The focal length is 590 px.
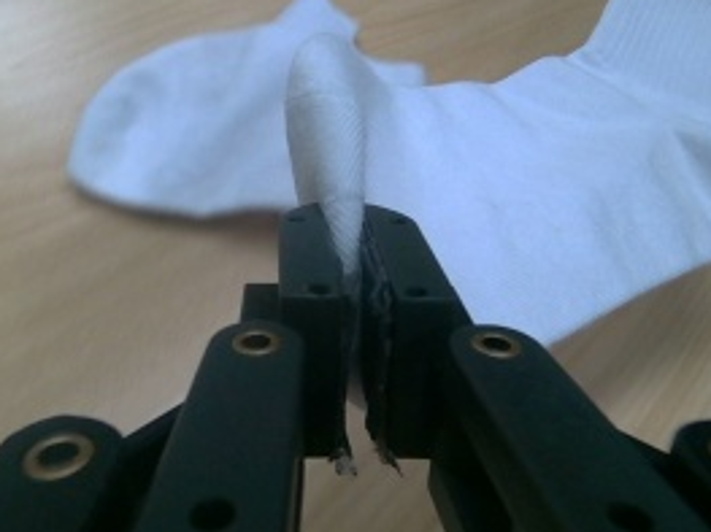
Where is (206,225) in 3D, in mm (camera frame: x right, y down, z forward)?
(-53, -14, 205)

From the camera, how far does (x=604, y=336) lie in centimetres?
20.7

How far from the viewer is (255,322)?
0.262 ft

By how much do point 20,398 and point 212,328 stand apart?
5.9 cm

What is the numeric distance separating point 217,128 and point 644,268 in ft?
0.494

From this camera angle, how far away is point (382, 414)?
3.48 inches

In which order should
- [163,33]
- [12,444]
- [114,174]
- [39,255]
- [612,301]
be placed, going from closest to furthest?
1. [12,444]
2. [612,301]
3. [39,255]
4. [114,174]
5. [163,33]

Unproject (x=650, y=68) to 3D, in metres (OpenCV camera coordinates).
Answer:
(0.104, -0.070, 0.218)

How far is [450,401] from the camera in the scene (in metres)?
0.077

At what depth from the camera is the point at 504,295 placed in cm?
15.5

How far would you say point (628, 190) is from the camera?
0.612ft

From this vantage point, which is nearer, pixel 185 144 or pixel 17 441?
pixel 17 441

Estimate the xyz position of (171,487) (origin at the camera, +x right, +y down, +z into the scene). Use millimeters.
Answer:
(-17, 20, 52)

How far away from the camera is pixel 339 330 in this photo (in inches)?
3.31

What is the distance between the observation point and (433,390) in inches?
3.37

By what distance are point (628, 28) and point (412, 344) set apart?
7.59 inches

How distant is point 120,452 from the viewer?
0.059 meters

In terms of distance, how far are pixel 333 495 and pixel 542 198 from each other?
0.105 metres

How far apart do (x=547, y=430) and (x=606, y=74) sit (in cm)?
19.0

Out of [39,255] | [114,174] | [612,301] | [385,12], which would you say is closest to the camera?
[612,301]

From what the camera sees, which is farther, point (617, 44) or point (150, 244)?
point (617, 44)

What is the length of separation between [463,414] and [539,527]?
0.73 inches

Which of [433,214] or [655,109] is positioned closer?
[433,214]
